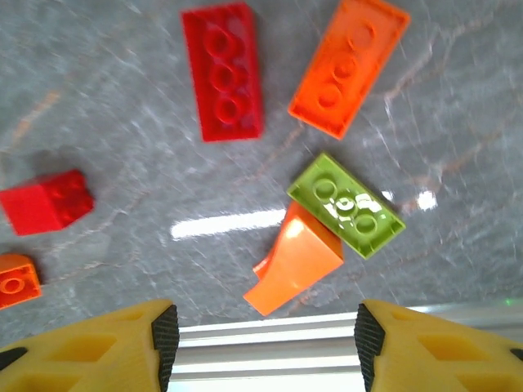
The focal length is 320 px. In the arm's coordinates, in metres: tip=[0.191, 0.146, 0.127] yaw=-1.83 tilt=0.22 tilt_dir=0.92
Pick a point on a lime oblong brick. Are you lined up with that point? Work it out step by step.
Lime oblong brick: at (325, 189)
Going straight down, the gripper lands at: (301, 192)
Offset right in the image ~ 0.014 m
Offset up in the image ~ 0.002 m
Image right, in the arm's axes = (cos(yaw), sin(yaw)) = (cos(-1.83), sin(-1.83)) = (-0.256, -0.967)
Image up, in the arm's axes = (-sin(yaw), cos(yaw)) = (0.967, -0.256)
Move = offset right * image right + offset up * image up = 0.014 * (-0.256, -0.967) + 0.002 * (0.967, -0.256) = (-0.002, -0.014) m
Goal = tip + move = (0.191, 0.146) + (-0.002, -0.014) = (0.189, 0.132) m
Distance to move = sqrt((-0.002)**2 + (-0.014)**2) = 0.014 m
Lined up (within 0.02 m)? 0.014 < 0.02, so yes
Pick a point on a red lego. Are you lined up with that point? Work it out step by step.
Red lego: at (221, 37)
Going straight down, the gripper lands at: (301, 192)
Offset right in the image ~ -0.041 m
Offset up in the image ~ 0.081 m
Image right, in the arm's axes = (cos(yaw), sin(yaw)) = (cos(-1.83), sin(-1.83)) = (-0.256, -0.967)
Image up, in the arm's axes = (-sin(yaw), cos(yaw)) = (0.967, -0.256)
Move = offset right * image right + offset up * image up = -0.041 * (-0.256, -0.967) + 0.081 * (0.967, -0.256) = (0.089, 0.019) m
Goal = tip + move = (0.191, 0.146) + (0.089, 0.019) = (0.280, 0.165) m
Distance to move = sqrt(0.089**2 + 0.019**2) = 0.091 m
Lined up (within 0.02 m)? 0.091 >= 0.02, so no
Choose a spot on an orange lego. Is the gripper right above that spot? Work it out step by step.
Orange lego: at (364, 33)
Going straight down, the gripper lands at: (301, 192)
Offset right in the image ~ 0.026 m
Offset up in the image ~ 0.084 m
Image right, in the arm's axes = (cos(yaw), sin(yaw)) = (cos(-1.83), sin(-1.83)) = (-0.256, -0.967)
Image up, in the arm's axes = (-sin(yaw), cos(yaw)) = (0.967, -0.256)
Move = offset right * image right + offset up * image up = 0.026 * (-0.256, -0.967) + 0.084 * (0.967, -0.256) = (0.075, -0.047) m
Goal = tip + move = (0.191, 0.146) + (0.075, -0.047) = (0.266, 0.099) m
Distance to move = sqrt(0.075**2 + (-0.047)**2) = 0.089 m
Lined up (within 0.02 m)? 0.089 >= 0.02, so no
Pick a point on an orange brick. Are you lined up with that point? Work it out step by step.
Orange brick: at (19, 279)
Going straight down, the gripper lands at: (301, 192)
Offset right in the image ~ -0.214 m
Offset up in the image ~ -0.086 m
Image right, in the arm's axes = (cos(yaw), sin(yaw)) = (cos(-1.83), sin(-1.83)) = (-0.256, -0.967)
Image up, in the arm's axes = (-sin(yaw), cos(yaw)) = (0.967, -0.256)
Move = offset right * image right + offset up * image up = -0.214 * (-0.256, -0.967) + (-0.086) * (0.967, -0.256) = (-0.028, 0.229) m
Goal = tip + move = (0.191, 0.146) + (-0.028, 0.229) = (0.163, 0.375) m
Distance to move = sqrt((-0.028)**2 + 0.229**2) = 0.231 m
Lined up (within 0.02 m)? 0.231 >= 0.02, so no
